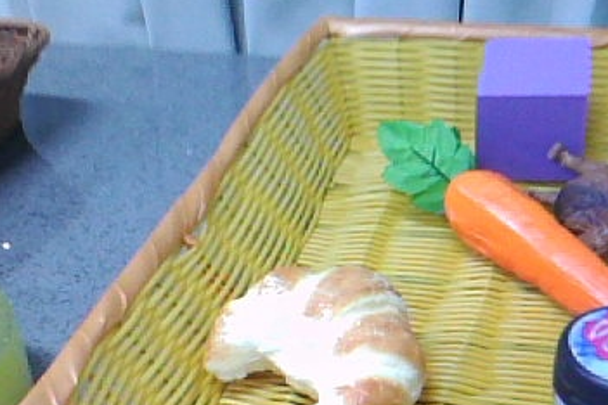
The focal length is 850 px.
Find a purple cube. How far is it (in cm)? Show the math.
Location: (536, 80)
Edges: (528, 181), (537, 37)
Size in the image = √((537 - 528)² + (181 - 37)²) = 144 px
Physical size ≈ 8.5 cm
Distance from the camera = focal length × physical size / size in the image = 850 × 8.5 / 144 = 50.2 cm
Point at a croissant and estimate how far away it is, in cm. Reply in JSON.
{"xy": [331, 327], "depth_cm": 35.3}
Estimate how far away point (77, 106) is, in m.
0.688
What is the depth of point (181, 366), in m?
0.371
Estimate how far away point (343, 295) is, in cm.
35.9
